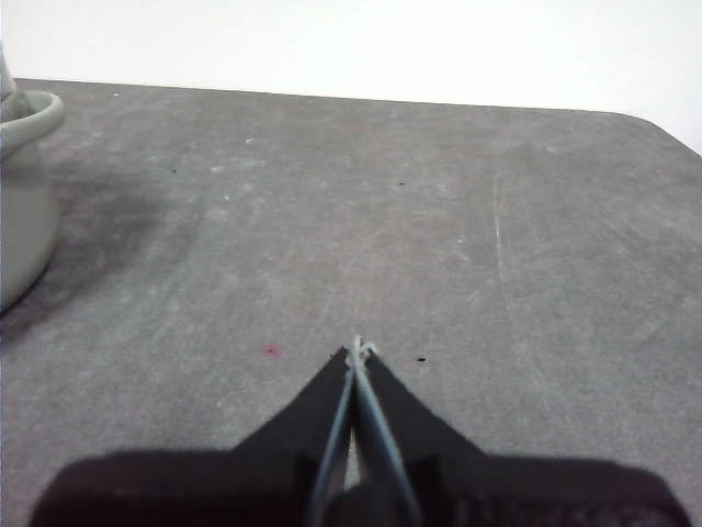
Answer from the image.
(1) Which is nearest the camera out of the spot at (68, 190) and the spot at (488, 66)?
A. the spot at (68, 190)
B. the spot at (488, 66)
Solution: A. the spot at (68, 190)
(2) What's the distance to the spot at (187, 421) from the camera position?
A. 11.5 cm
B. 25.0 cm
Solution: B. 25.0 cm
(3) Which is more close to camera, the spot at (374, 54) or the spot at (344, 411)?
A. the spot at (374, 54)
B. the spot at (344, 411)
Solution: B. the spot at (344, 411)
